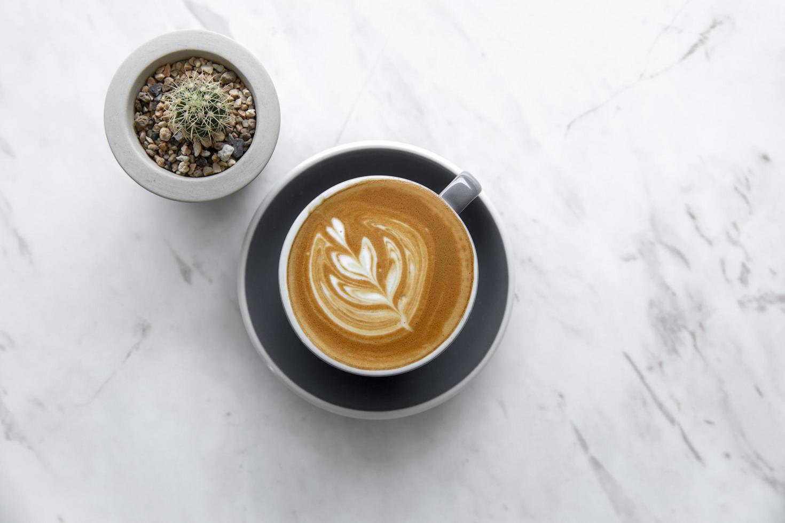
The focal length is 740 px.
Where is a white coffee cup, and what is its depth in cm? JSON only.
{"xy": [450, 197], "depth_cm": 37.2}
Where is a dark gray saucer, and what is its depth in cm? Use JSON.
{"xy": [326, 375], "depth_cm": 39.1}
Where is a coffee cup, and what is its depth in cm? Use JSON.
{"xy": [381, 272], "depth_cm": 36.4}
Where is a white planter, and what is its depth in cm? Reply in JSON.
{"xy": [173, 54], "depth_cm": 36.7}
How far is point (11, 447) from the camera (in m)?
0.415
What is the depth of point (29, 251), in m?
0.418
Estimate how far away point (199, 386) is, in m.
0.419
